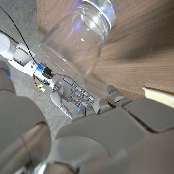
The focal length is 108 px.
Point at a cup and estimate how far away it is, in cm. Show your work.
Pixel: (77, 35)
Edges: (61, 19), (103, 46)
Size in pixels = sqrt((103 - 61)^2 + (46 - 19)^2) = 50 px
Actual size: about 7.1 cm
Distance = focal length * actual size / size in pixels = 108 * 7.1 / 50 = 15.3 cm
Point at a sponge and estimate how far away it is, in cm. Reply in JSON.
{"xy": [164, 98], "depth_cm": 25.5}
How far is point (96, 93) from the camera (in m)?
0.922
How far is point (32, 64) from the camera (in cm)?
39.9
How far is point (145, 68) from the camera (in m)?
0.230
